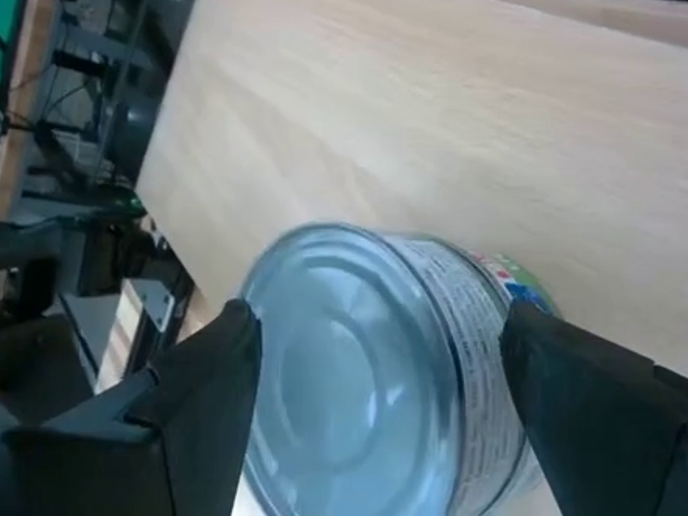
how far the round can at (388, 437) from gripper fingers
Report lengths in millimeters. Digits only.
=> 25
